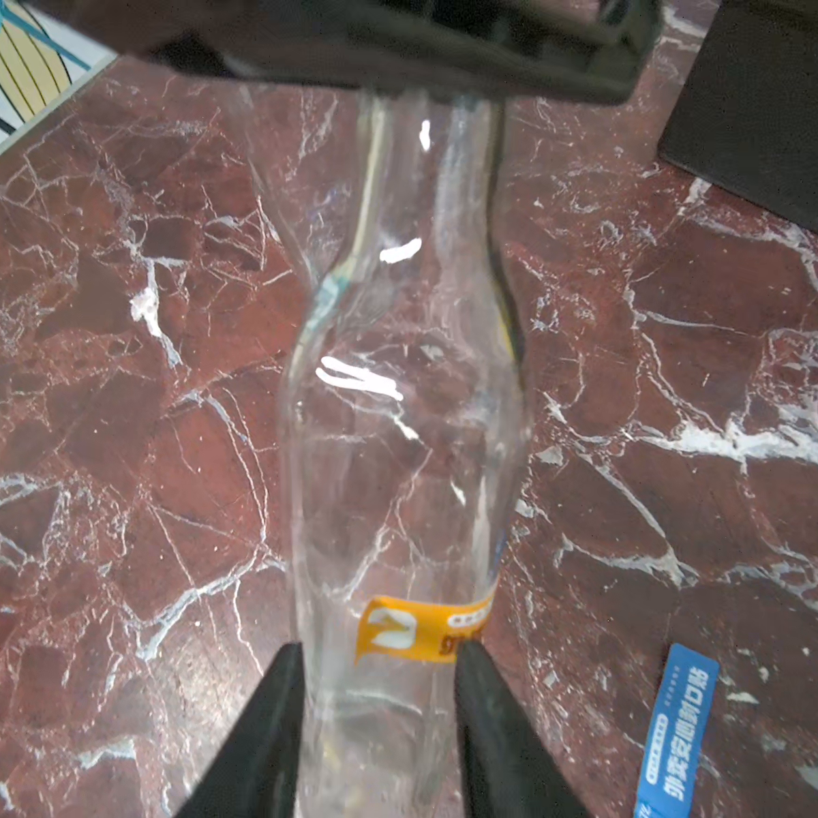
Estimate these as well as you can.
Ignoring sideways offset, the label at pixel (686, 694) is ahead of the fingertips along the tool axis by 0.070 meters.
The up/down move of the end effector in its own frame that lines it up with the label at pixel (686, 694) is 0.115 meters down.
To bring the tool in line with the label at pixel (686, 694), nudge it right.
